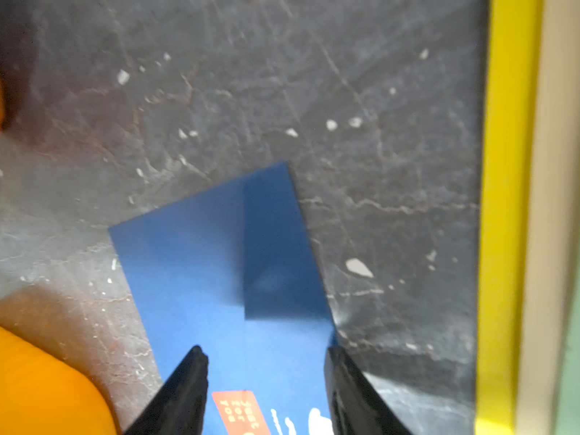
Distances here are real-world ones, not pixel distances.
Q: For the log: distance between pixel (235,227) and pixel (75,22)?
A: 11.2 centimeters
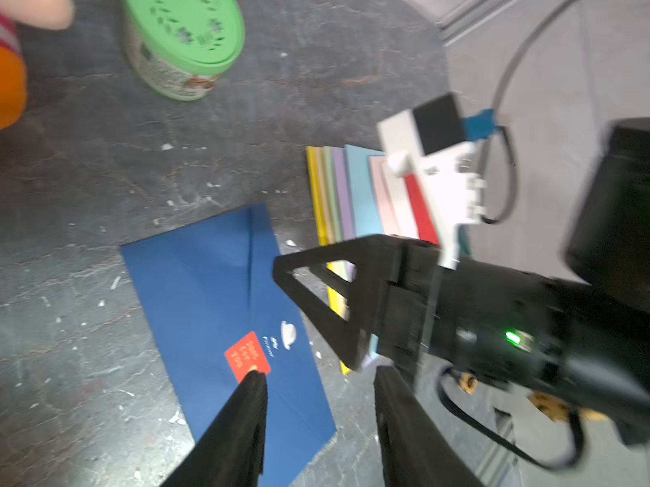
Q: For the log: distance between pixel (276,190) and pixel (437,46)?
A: 46.0 centimeters
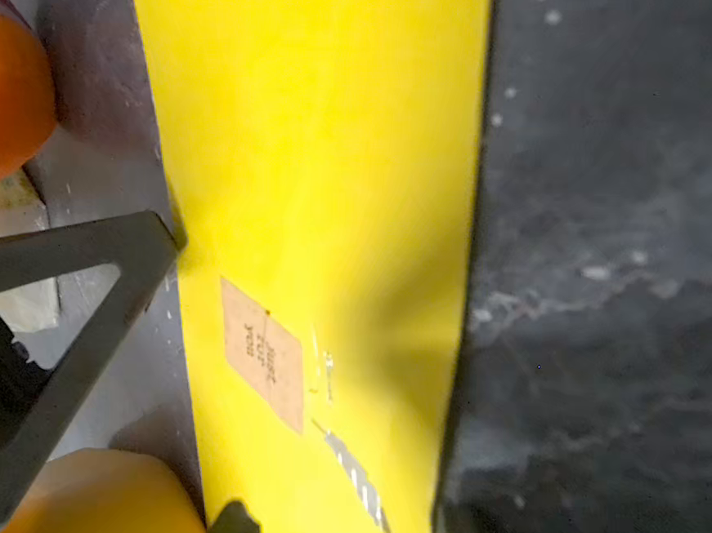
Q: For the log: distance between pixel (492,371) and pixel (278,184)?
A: 5.8 centimeters
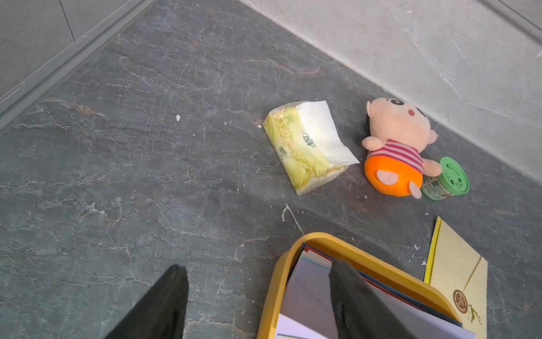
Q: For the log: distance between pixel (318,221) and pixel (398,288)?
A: 12.1 centimeters
